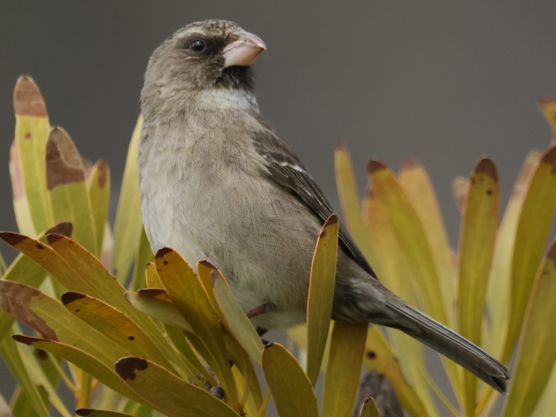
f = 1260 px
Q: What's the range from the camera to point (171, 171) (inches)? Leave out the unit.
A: 16.1
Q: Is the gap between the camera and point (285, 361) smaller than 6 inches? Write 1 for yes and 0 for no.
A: 0
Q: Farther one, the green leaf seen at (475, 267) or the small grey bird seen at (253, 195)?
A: small grey bird
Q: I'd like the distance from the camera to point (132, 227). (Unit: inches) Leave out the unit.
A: 13.9
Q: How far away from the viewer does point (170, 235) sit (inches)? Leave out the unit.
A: 15.6
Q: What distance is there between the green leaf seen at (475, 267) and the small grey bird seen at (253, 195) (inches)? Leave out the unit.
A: 3.8
